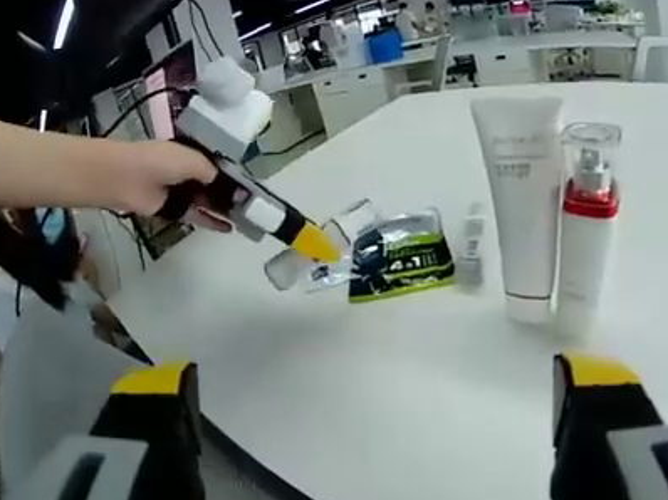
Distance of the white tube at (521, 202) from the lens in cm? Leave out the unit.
20.8

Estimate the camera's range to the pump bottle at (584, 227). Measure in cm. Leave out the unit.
17.5

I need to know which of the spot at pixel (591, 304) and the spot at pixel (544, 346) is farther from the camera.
spot at pixel (544, 346)

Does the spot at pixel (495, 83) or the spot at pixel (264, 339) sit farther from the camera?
spot at pixel (495, 83)

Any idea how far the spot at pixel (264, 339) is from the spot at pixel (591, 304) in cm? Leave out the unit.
30.8

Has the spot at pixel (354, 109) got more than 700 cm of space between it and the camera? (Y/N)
N

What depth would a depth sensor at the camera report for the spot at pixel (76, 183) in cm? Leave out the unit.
22.5

